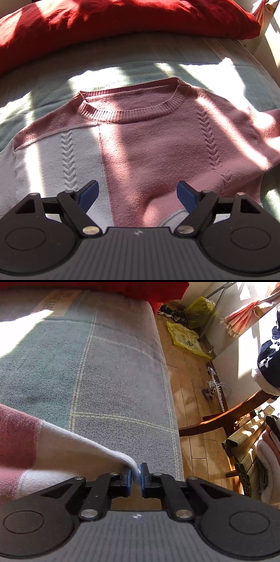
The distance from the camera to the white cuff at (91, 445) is 123 mm.
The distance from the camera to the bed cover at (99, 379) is 210 mm.
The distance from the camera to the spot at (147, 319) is 352 mm.
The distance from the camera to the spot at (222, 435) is 1089 mm.
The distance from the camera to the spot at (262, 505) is 49 mm.
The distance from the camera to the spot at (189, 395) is 1090 mm.
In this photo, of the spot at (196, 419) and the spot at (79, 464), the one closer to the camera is the spot at (79, 464).
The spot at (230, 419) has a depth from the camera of 535 mm.
